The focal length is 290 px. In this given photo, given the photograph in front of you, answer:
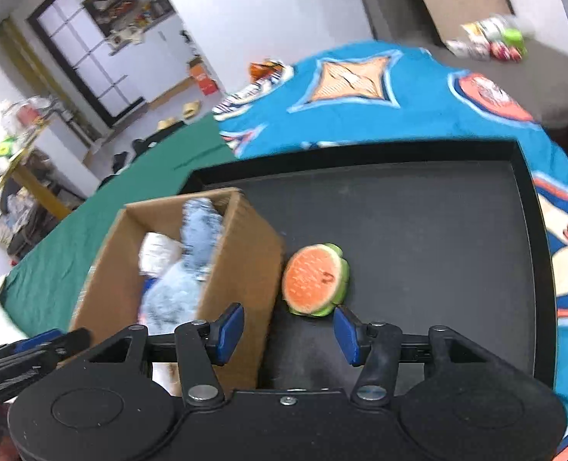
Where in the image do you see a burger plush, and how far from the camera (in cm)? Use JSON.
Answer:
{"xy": [315, 280], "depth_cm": 22.0}

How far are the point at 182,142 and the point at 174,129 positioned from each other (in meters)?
0.795

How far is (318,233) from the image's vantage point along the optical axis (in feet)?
0.919

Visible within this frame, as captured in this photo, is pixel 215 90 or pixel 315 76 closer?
pixel 315 76

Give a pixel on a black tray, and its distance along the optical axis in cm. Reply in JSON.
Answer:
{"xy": [415, 226], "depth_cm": 24.0}

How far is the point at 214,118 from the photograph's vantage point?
567mm

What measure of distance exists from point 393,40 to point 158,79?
244.7 cm

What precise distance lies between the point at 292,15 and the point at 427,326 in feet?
5.096

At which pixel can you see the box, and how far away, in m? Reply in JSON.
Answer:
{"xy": [242, 256], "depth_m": 0.196}

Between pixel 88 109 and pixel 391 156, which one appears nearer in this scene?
pixel 391 156

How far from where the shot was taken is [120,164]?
6.049 feet

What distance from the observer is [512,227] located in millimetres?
195

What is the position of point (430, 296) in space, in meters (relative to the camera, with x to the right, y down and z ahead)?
(0.116, 0.052, 0.201)

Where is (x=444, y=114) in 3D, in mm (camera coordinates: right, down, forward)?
(206, -151, 306)

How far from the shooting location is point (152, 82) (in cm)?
225.6

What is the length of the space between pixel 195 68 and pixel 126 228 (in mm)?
2022

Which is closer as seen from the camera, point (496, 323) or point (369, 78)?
point (496, 323)

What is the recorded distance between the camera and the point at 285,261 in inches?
10.81

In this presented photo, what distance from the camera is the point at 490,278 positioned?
185 millimetres

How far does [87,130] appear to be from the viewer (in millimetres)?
2593

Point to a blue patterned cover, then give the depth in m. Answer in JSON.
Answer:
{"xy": [376, 84], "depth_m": 0.404}
